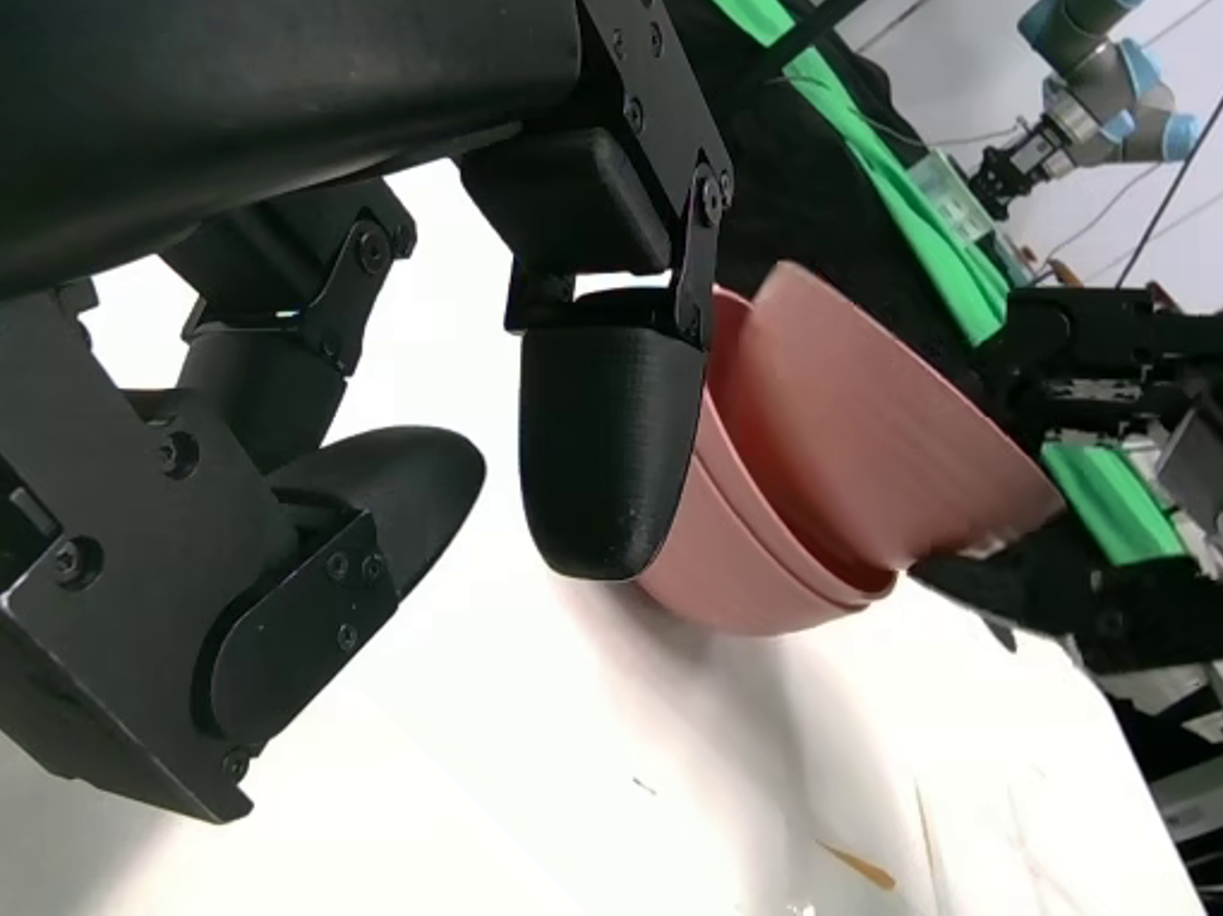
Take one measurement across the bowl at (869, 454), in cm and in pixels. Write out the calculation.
Actual size: about 9.5 cm
Edges: (740, 343), (973, 550)
Size in pixels = sqrt((973 - 740)^2 + (550 - 343)^2) = 312 px
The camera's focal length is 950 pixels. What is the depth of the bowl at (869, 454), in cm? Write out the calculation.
Depth = focal length * actual size / size in pixels = 950 * 9.5 / 312 = 28.9 cm
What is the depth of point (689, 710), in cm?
30.0
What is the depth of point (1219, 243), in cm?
222.7
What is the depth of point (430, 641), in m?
0.229
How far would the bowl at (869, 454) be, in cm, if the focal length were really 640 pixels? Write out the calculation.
Depth = focal length * actual size / size in pixels = 640 * 9.5 / 312 = 19.5 cm
